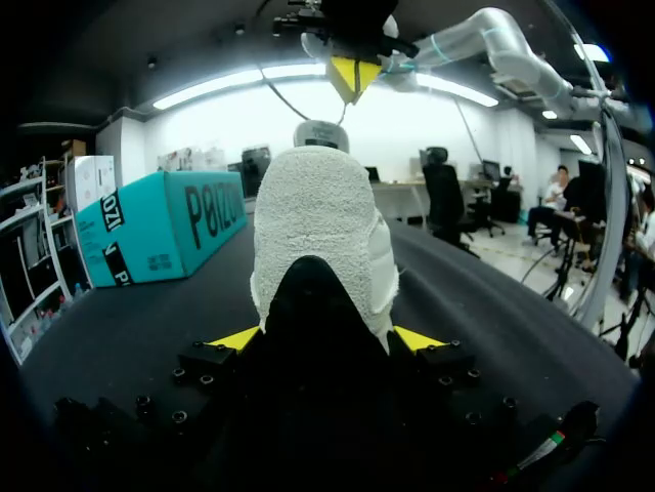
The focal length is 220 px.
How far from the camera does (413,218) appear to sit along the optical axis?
135.66 inches

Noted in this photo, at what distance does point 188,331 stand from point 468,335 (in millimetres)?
226

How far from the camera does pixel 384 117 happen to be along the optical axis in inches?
109.16

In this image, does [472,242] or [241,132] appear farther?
[241,132]

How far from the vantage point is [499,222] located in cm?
300.8

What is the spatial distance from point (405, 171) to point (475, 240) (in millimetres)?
1490

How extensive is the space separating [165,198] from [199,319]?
0.173 m

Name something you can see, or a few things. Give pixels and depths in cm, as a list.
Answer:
- teal box (155,231): 23.3 cm

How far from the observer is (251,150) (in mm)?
2448

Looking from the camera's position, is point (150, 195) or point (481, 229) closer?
point (150, 195)

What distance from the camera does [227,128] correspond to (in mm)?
2544

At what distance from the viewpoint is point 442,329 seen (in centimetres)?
13.5

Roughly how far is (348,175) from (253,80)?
335.4 cm

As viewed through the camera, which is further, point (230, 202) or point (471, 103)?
point (471, 103)

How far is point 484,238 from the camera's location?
2.436 meters

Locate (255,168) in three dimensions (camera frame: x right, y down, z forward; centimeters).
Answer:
(-90.4, -102.9, 244.2)

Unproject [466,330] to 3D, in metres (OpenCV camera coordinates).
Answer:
(0.101, 0.058, 0.128)

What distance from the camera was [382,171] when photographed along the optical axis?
9.930 feet
